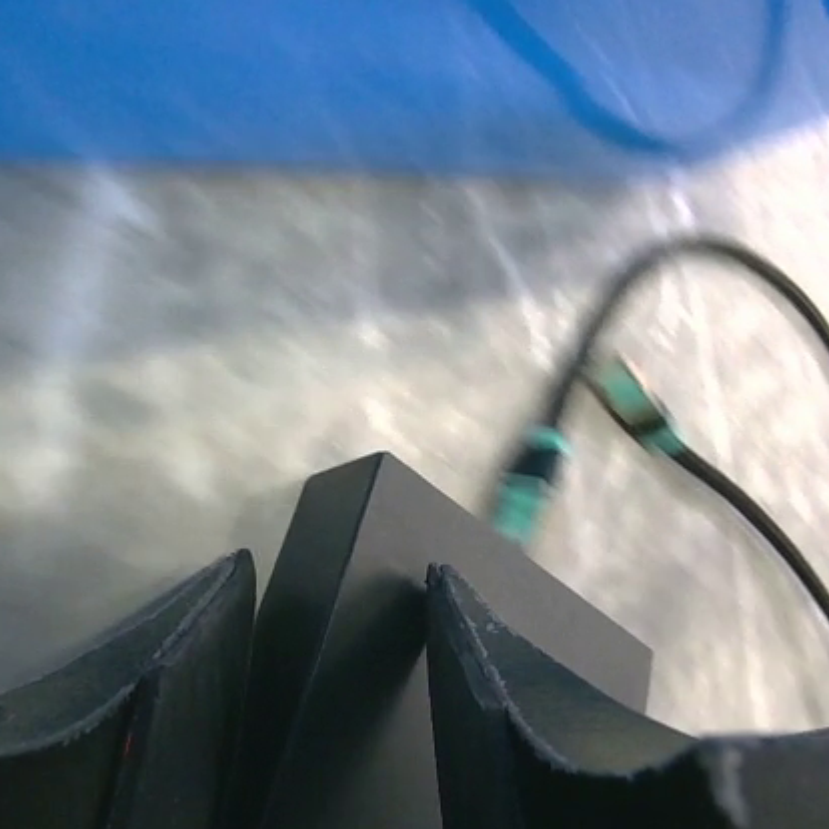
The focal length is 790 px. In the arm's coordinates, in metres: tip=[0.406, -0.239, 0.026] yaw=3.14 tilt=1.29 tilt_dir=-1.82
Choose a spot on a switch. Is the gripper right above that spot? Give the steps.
Switch: pixel (371, 701)
Where the gripper would land: (336, 578)
Gap right in the picture ≈ 0.002 m
Gap up in the picture ≈ -0.023 m
Picture right, in the arm's axes = (cos(yaw), sin(yaw)) = (cos(3.14), sin(3.14)) = (-1.000, 0.002)
Picture up, in the arm's axes = (-sin(yaw), cos(yaw)) = (-0.002, -1.000)
Move = gap right * picture right + gap up * picture up = 0.002 * (-1.000, 0.002) + (-0.023) * (-0.002, -1.000) = (-0.002, 0.023) m
Target = tip + move = (0.406, -0.239) + (-0.002, 0.023) = (0.404, -0.216) m
Length of the move = sqrt((-0.002)^2 + 0.023^2) = 0.023 m
Lined up (within 0.02 m)? 0.023 >= 0.02, so no
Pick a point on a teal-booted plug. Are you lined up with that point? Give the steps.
Teal-booted plug: pixel (539, 481)
Where the gripper would land: (336, 578)
Gap right in the picture ≈ 0.069 m
Gap up in the picture ≈ 0.035 m
Picture right, in the arm's axes = (cos(yaw), sin(yaw)) = (cos(3.14), sin(3.14)) = (-1.000, 0.002)
Picture up, in the arm's axes = (-sin(yaw), cos(yaw)) = (-0.002, -1.000)
Move = gap right * picture right + gap up * picture up = 0.069 * (-1.000, 0.002) + 0.035 * (-0.002, -1.000) = (-0.069, -0.035) m
Target = tip + move = (0.406, -0.239) + (-0.069, -0.035) = (0.337, -0.274) m
Length of the move = sqrt((-0.069)^2 + (-0.035)^2) = 0.077 m
Lined up (within 0.02 m)? 0.077 >= 0.02, so no
